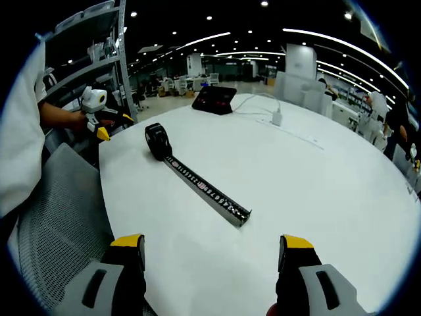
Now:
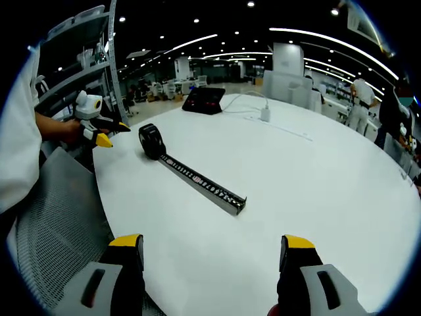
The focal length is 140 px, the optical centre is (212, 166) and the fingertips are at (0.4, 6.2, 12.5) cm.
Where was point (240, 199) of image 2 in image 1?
[245, 210]
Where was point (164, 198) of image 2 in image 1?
[167, 202]
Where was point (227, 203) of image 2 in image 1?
[231, 214]
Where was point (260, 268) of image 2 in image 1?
[260, 276]
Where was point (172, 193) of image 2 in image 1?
[175, 198]
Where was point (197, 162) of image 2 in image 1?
[202, 166]
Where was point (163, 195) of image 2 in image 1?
[166, 200]
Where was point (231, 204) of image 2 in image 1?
[235, 215]
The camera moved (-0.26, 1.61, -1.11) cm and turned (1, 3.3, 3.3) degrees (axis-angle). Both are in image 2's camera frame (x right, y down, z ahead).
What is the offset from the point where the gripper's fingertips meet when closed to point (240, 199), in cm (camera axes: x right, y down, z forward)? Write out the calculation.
Match in image 1: (245, 210)
Lens distortion: too large to triangulate
Estimated depth ≈ 21.8 cm
Right of the camera ≈ 4.5 cm
Down from the camera ≈ 5.2 cm
From the fingertips = (right, down, depth) - fingertips = (4.5, 5.2, 21.8) - (0.4, 6.2, 12.5) = (4.1, -1.0, 9.3) cm
Would the fingertips close on that exact spot? no
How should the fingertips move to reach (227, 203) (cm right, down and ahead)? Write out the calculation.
Match in image 1: (231, 214)
Lens distortion: too large to triangulate
Estimated depth ≈ 21.6 cm
Right of the camera ≈ 2.5 cm
Down from the camera ≈ 5.8 cm
From the fingertips = (right, down, depth) - fingertips = (2.5, 5.8, 21.6) - (0.4, 6.2, 12.5) = (2.1, -0.4, 9.1) cm
Would the fingertips close on that exact spot? no
